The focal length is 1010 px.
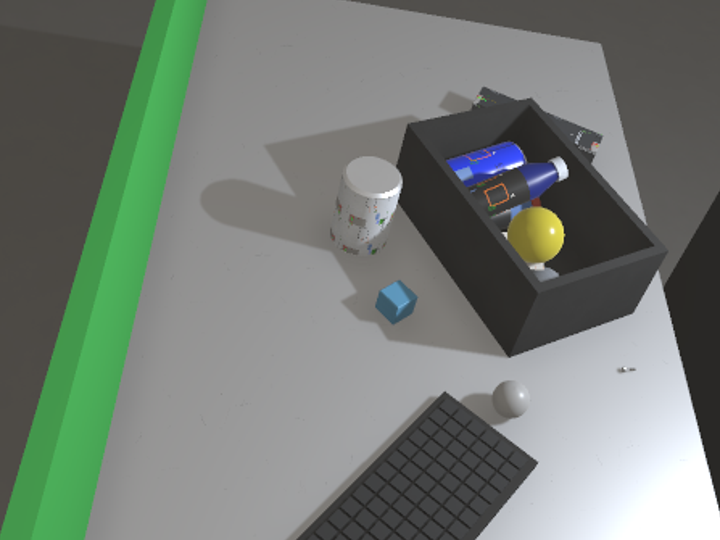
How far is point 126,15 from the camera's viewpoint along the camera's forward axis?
8.532ft

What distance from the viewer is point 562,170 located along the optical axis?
4.173 feet

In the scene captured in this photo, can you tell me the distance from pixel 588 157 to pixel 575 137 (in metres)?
0.03

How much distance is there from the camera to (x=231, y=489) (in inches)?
40.59

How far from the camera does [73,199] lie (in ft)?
7.03

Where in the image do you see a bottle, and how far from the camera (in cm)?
[517,186], 125.3 cm

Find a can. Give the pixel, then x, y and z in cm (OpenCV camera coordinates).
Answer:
[364,205], at (0.6, -7.7, 120.7)

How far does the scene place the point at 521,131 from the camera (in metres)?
1.39

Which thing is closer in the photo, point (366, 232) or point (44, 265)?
point (366, 232)

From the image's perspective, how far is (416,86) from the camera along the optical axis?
1537mm

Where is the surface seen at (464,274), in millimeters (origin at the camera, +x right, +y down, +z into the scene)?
(130, 6, 1249)

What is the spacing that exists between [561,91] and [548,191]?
30.0cm

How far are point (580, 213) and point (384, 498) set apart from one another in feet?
1.62

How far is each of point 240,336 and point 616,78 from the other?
1954 mm

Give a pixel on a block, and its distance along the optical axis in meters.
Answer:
(397, 302), 1.191 meters

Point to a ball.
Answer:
(511, 398)

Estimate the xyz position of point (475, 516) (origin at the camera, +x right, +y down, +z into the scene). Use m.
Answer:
(0.119, 0.252, 1.037)

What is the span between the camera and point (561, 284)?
113.5 centimetres

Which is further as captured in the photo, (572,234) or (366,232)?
(572,234)

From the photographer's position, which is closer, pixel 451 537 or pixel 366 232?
pixel 451 537

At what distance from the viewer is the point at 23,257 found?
201.5 cm
